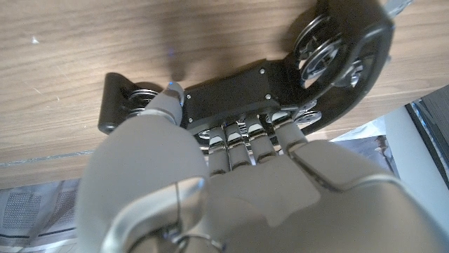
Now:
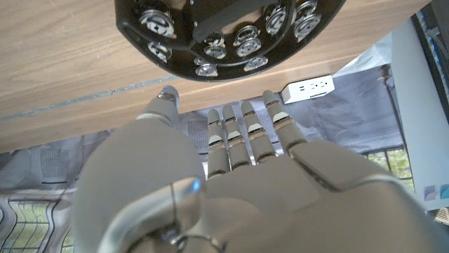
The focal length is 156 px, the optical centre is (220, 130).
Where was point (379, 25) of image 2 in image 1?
[374, 110]
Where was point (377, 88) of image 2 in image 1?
[375, 158]
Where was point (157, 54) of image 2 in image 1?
hidden
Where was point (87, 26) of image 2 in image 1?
[74, 106]
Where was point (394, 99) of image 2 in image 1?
[394, 170]
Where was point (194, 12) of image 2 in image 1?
[190, 109]
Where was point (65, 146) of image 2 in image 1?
[39, 191]
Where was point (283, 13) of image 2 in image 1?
[283, 112]
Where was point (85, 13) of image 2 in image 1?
[73, 98]
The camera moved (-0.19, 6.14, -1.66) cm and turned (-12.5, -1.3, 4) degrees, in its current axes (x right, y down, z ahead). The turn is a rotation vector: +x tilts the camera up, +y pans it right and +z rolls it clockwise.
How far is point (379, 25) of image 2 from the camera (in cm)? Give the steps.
Same point in image 1: (374, 110)
Lens distortion: small, but non-square pixels can throw off triangulation
Depth by eye ≈ 29.3 cm
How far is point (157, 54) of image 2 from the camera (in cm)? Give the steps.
Same point in image 1: hidden, so can't triangulate
Depth by eye ≈ 18.7 cm
